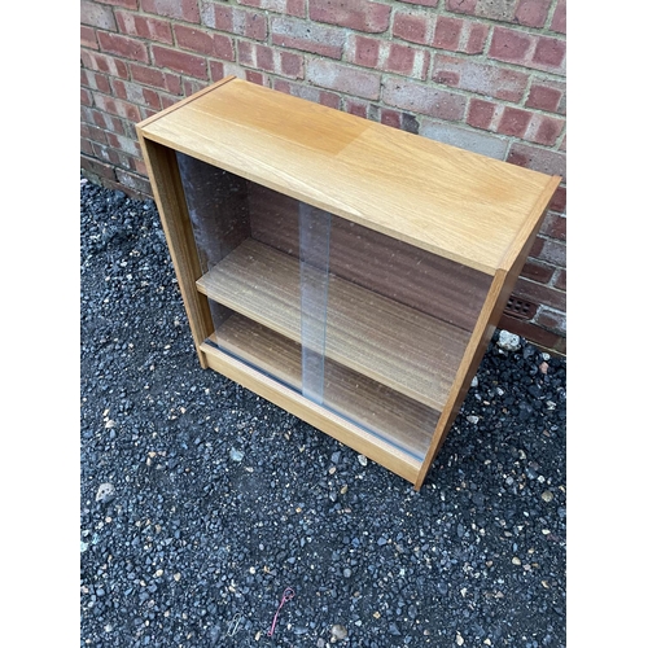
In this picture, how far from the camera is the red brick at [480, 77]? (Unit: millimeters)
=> 1383 mm
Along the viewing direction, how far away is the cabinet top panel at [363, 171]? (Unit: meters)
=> 1.203 m
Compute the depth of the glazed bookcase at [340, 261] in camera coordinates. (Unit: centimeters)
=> 137.9 cm
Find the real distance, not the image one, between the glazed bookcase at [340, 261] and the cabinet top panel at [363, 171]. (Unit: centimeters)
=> 23.0 cm
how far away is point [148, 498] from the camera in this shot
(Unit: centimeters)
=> 150.9 cm
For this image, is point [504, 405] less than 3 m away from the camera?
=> yep
